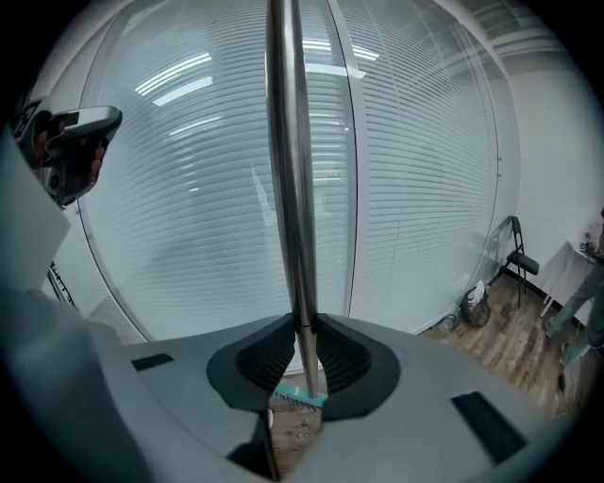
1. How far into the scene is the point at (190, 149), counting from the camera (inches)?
In this image, the depth of the point at (190, 149) is roughly 9.5 inches.
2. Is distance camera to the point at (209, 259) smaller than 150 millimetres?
No
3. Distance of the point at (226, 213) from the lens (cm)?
From where the picture was taken, the point at (226, 213) is about 31.5 centimetres away.
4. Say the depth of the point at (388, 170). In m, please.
The point at (388, 170) lies at roughly 0.318 metres from the camera.
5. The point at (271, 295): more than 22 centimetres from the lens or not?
Yes
